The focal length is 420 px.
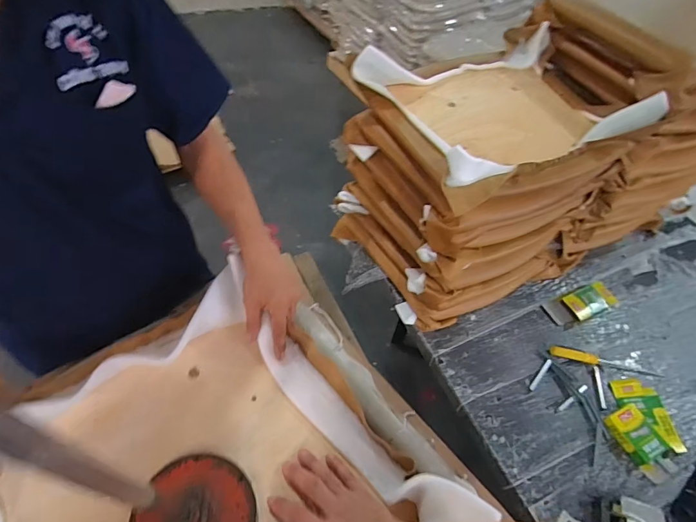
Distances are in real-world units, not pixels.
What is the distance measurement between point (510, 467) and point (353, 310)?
102.4cm

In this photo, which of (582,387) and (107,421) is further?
(582,387)

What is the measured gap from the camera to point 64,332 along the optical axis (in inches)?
24.54

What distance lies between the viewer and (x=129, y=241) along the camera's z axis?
1.988ft

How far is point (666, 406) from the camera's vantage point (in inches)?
38.75

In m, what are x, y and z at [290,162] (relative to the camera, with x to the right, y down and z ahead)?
(-0.347, -0.598, 2.554)

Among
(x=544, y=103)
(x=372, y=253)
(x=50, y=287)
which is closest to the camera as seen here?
(x=50, y=287)

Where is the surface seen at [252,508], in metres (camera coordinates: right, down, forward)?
(-0.119, 0.309, 0.525)

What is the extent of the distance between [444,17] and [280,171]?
1253mm

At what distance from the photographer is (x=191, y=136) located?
2.100 ft

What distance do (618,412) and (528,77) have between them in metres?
0.796

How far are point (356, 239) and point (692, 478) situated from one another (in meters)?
0.945

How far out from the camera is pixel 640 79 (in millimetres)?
864

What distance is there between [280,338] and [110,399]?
237mm

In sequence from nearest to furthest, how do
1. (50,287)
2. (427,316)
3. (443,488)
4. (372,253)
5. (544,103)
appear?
(443,488) < (50,287) < (544,103) < (427,316) < (372,253)

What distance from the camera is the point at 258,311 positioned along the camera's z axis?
2.069ft

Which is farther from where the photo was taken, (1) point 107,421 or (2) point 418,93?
(2) point 418,93

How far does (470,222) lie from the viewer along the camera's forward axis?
0.823 meters

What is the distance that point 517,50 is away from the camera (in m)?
1.049

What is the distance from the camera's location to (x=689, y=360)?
106.4 centimetres

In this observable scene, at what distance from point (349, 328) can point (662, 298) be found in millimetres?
1066

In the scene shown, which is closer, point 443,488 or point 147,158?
point 443,488

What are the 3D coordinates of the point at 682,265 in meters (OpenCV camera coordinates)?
(0.981, 0.014, 1.230)
